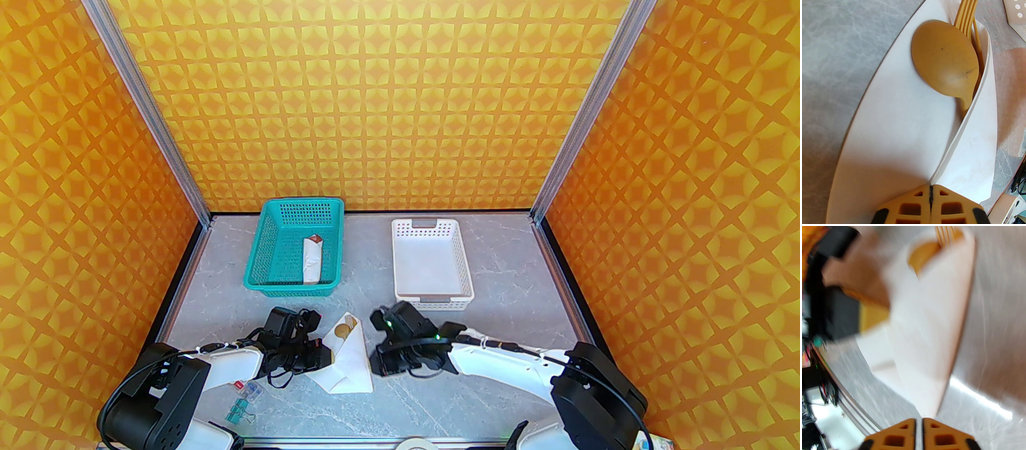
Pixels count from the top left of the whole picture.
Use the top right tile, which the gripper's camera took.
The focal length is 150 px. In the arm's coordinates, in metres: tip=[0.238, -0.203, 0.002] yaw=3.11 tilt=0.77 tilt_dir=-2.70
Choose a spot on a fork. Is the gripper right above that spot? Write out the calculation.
Fork: at (966, 15)
Going straight down, the gripper lands at: (917, 182)
Gap right in the picture ≈ 0.024 m
Gap up in the picture ≈ 0.107 m
Picture right, in the arm's axes = (cos(yaw), sin(yaw)) = (cos(3.11), sin(3.11)) = (-1.000, 0.032)
Picture up, in the arm's axes = (-sin(yaw), cos(yaw)) = (-0.032, -1.000)
Move = gap right × picture right + gap up × picture up = 0.024 × (-1.000, 0.032) + 0.107 × (-0.032, -1.000) = (-0.027, -0.106) m
New position = tip + move = (0.238, -0.203) + (-0.027, -0.106) = (0.211, -0.309) m
Distance to move = √((-0.027)² + (-0.106)²) = 0.109 m
Lined up (within 0.02 m)? 0.109 ≥ 0.02, so no
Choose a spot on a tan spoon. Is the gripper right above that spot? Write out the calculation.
Tan spoon: at (943, 59)
Going straight down, the gripper lands at: (917, 182)
Gap right in the picture ≈ 0.001 m
Gap up in the picture ≈ 0.073 m
Picture right, in the arm's axes = (cos(yaw), sin(yaw)) = (cos(3.11), sin(3.11)) = (-1.000, 0.032)
Picture up, in the arm's axes = (-sin(yaw), cos(yaw)) = (-0.032, -1.000)
Move = gap right × picture right + gap up × picture up = 0.001 × (-1.000, 0.032) + 0.073 × (-0.032, -1.000) = (-0.003, -0.073) m
New position = tip + move = (0.238, -0.203) + (-0.003, -0.073) = (0.235, -0.276) m
Distance to move = √((-0.003)² + (-0.073)²) = 0.073 m
Lined up (within 0.02 m)? 0.073 ≥ 0.02, so no
